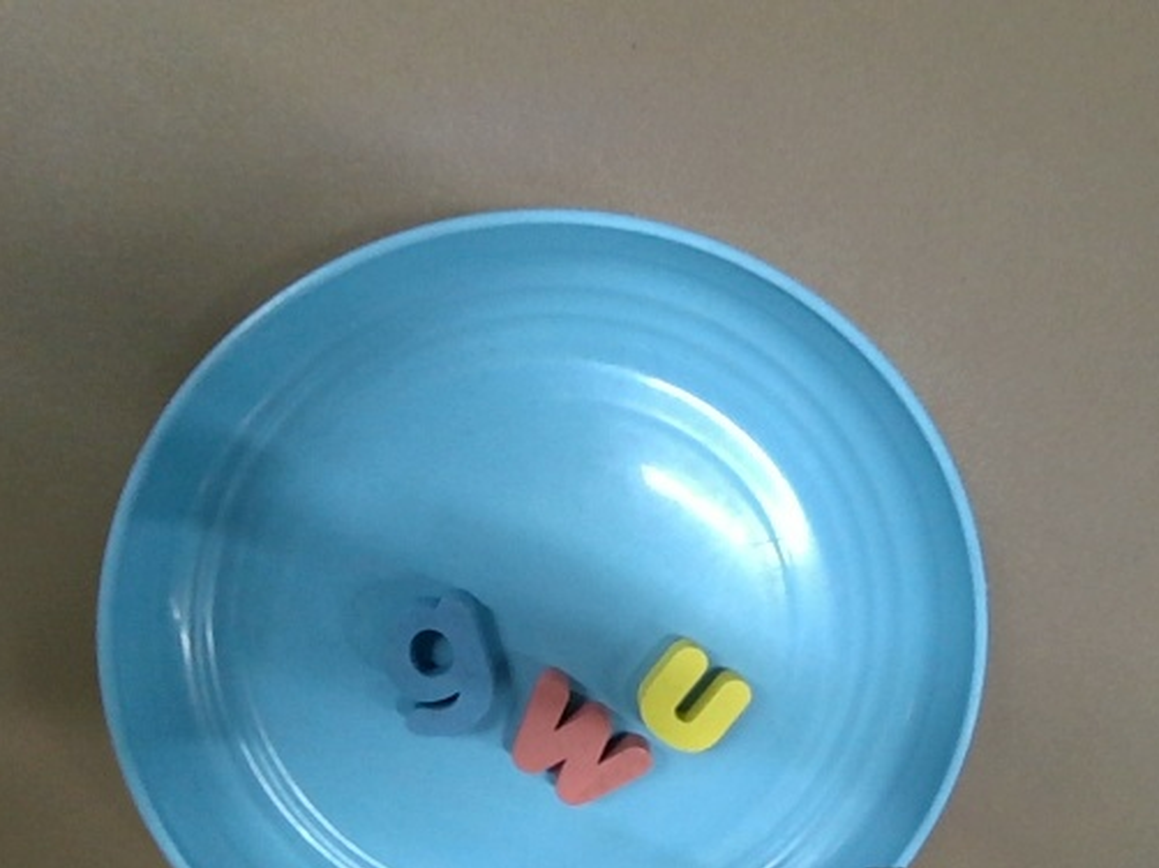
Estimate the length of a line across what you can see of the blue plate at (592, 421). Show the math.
Actual size ≈ 19.2 cm
Edge pixels: (186, 384), (897, 862)
Apparent size = √((897 - 186)² + (862 - 384)²) = 857 px
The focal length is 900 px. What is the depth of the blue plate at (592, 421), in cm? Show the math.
Depth = focal length × actual size / apparent size = 900 × 19.2 / 857 = 20.2 cm
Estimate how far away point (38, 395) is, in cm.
19.8
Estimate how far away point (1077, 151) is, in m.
0.212
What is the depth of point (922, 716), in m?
0.218
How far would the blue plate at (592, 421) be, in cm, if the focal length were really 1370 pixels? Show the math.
Depth = focal length × actual size / apparent size = 1370 × 19.2 / 857 = 30.7 cm
